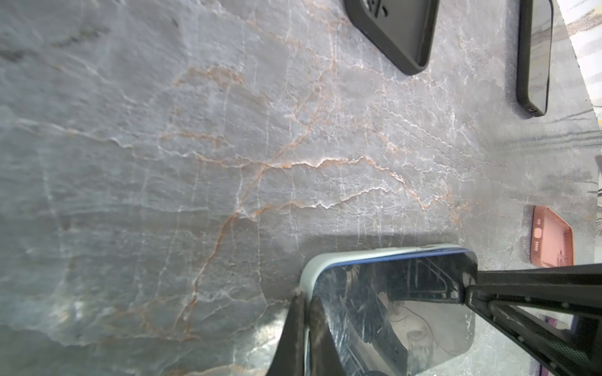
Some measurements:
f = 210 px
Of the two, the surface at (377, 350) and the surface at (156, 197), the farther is the surface at (377, 350).
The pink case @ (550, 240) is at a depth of 30 centimeters.
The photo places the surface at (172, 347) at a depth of 8 centimeters.
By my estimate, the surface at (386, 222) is 14 centimeters from the camera.
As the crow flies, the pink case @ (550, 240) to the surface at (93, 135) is 49 centimeters.
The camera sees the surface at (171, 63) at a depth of 8 centimeters.
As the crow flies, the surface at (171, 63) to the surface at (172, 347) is 10 centimeters.
